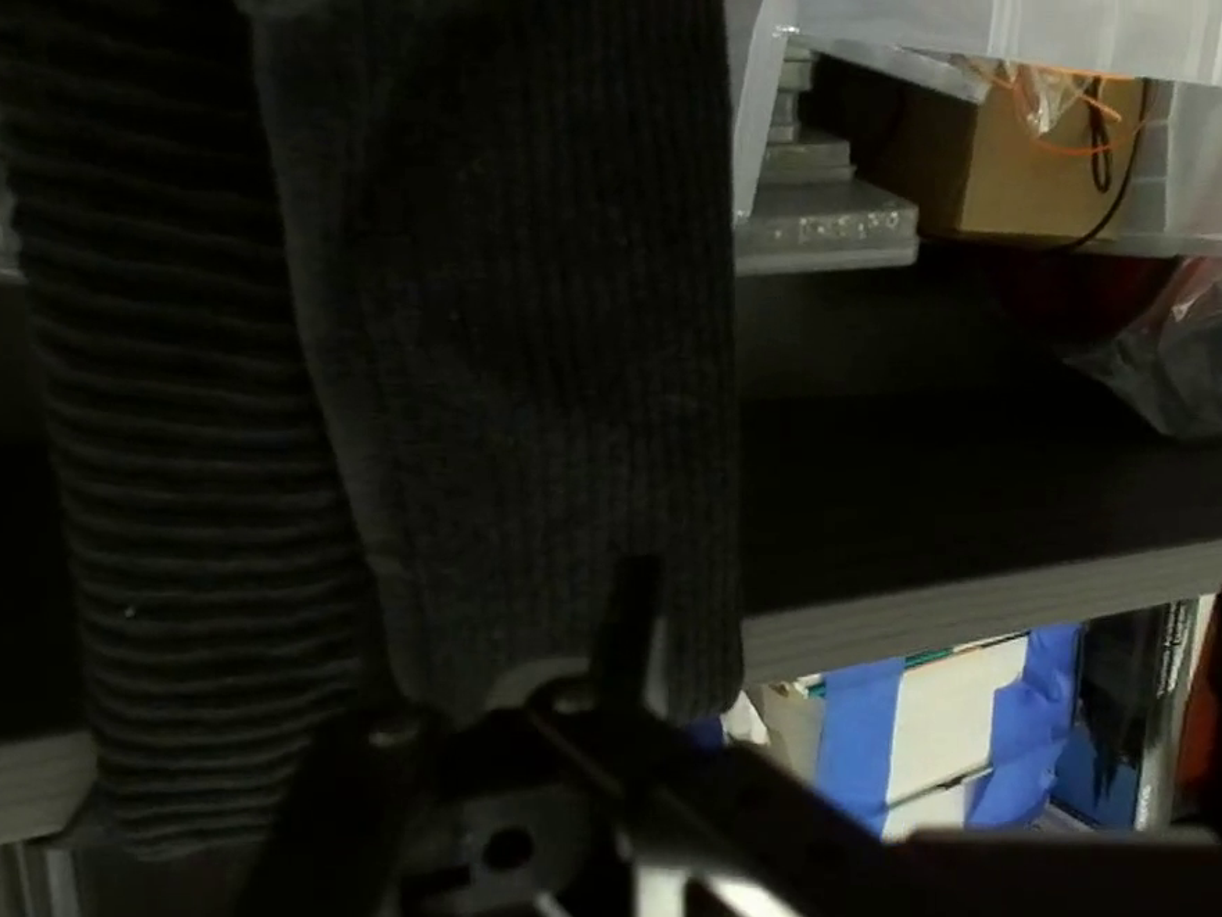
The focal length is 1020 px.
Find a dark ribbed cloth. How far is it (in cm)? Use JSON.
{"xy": [501, 129], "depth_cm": 19.6}
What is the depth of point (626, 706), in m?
0.115
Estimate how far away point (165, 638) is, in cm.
22.0
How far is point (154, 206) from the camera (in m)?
0.188
